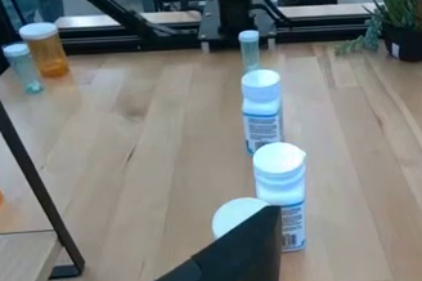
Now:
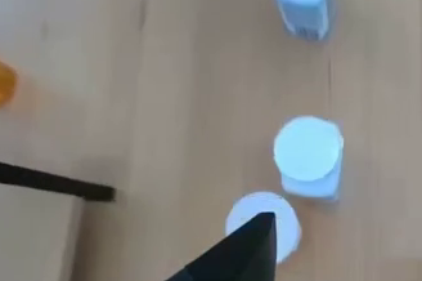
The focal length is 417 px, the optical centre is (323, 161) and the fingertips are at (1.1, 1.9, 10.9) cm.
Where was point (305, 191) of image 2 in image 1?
[281, 193]
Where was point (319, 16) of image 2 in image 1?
[274, 127]
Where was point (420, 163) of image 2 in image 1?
[366, 217]
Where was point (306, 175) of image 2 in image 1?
[281, 171]
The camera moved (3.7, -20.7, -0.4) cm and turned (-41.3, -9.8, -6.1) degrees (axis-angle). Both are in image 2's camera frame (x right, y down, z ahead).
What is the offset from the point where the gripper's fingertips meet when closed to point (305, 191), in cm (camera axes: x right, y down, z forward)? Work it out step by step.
Match in image 1: (281, 193)
Lens distortion: small
With the camera's turn undone = (281, 193) rotated by (41.3, 9.8, 6.1) degrees = (370, -154)
Shift in y = -154 - 191 = -345 px
Pixels from centre = -154 - 161 = -315 px
Depth = (focal length * move down - pixels from centre * move ahead) / shift = (417 * (-20.7) - (-315) * (-0.4)) / (-345) = (-8631.9 - 126) / (-345) = -8757.9 / (-345) = 25.4 cm
Right of the camera = (x - centre x) * depth / focal length = (305 - 323) * 25.4 / 417 = -1.1 cm
Down from the camera = (y - centre y) * depth / focal length = (191 - 161) * 25.4 / 417 = 1.8 cm
From the fingertips = (right, down, depth) - fingertips = (-1.1, 1.8, 25.4) - (1.1, 1.9, 10.9) = (-2.2, -0.1, 14.5) cm
Would closing now pinch that exact spot? no
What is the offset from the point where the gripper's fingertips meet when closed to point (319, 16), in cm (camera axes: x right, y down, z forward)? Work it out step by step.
Match in image 1: (274, 127)
Lens distortion: small
With the camera's turn undone = (274, 127) rotated by (41.3, 9.8, 6.1) degrees = (371, -273)
Shift in y = -273 - 16 = -289 px
Pixels from centre = -273 - 161 = -434 px
Depth = (focal length * move down - pixels from centre * move ahead) / shift = (417 * (-20.7) - (-434) * (-0.4)) / (-289) = (-8631.9 - 173.6) / (-289) = -8805.5 / (-289) = 30.5 cm
Right of the camera = (x - centre x) * depth / focal length = (319 - 323) * 30.5 / 417 = -0.3 cm
Down from the camera = (y - centre y) * depth / focal length = (16 - 161) * 30.5 / 417 = -10.6 cm
From the fingertips = (right, down, depth) - fingertips = (-0.3, -10.6, 30.5) - (1.1, 1.9, 10.9) = (-1.4, -12.5, 19.6) cm
Would closing now pinch that exact spot? no
